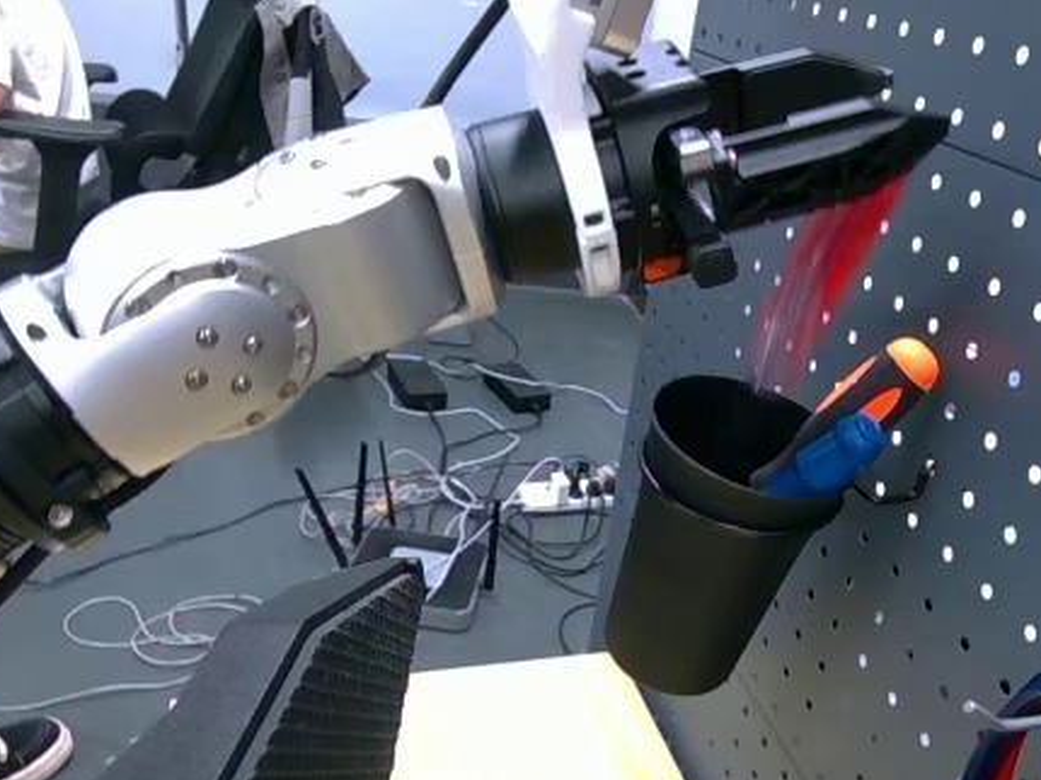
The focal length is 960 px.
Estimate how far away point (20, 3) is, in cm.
139.8
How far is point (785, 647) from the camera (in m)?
0.458
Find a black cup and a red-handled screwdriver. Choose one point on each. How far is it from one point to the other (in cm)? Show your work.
Black cup: pixel (708, 538), depth ~ 32.9 cm
Red-handled screwdriver: pixel (826, 277), depth ~ 33.1 cm
Difference in the image plane ~ 10.0 cm
Depth difference = 33.1 - 32.9 = 0.2 cm
Total distance = sqrt(difference in the image plane**2 + depth difference**2) = sqrt(10.0**2 + 0.2**2) = 10.0 cm
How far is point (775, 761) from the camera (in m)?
0.476
